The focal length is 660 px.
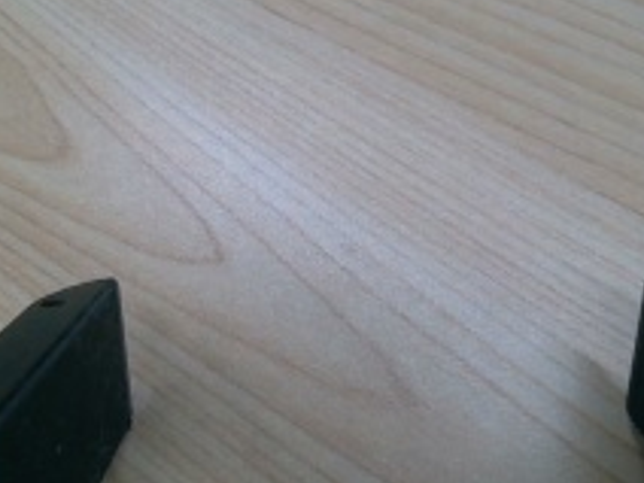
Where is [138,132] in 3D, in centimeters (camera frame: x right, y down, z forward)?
(-3.6, -2.2, 13.2)

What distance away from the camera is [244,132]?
132 millimetres

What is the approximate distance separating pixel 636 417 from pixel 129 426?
7.7 cm

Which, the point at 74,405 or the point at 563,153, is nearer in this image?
the point at 74,405

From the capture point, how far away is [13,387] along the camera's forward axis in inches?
2.43

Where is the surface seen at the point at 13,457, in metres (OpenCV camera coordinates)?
(-0.028, 0.020, 0.060)

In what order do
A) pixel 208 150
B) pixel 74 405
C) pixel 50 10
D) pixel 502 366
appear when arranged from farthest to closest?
1. pixel 50 10
2. pixel 208 150
3. pixel 502 366
4. pixel 74 405

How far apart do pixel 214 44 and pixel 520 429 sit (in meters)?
0.10

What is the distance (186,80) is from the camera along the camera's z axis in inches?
5.46

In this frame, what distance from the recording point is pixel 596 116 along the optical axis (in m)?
0.13

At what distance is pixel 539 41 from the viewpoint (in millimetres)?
146

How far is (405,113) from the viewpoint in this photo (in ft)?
0.44

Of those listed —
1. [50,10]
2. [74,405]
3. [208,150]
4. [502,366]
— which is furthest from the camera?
[50,10]

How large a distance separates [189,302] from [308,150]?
3.8cm

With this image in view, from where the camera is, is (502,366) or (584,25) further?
(584,25)

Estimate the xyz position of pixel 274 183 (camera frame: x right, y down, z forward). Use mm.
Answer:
(-9, -11, 125)

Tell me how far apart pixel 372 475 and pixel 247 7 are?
0.10 m

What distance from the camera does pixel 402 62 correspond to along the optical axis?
14.2cm

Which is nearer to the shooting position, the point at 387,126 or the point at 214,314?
the point at 214,314

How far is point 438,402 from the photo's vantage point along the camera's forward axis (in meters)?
0.10

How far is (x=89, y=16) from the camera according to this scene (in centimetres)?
14.9

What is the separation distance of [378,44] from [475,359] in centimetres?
7.4
